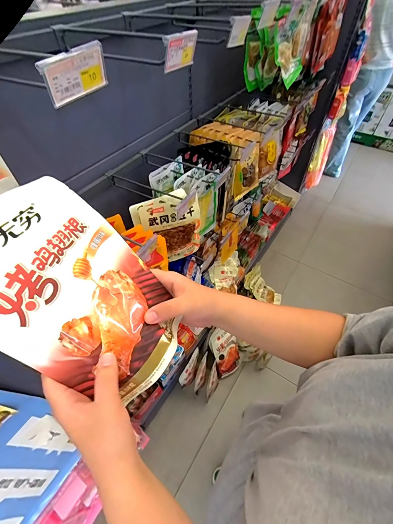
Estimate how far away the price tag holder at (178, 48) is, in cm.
39.5
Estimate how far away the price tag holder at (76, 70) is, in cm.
28.9
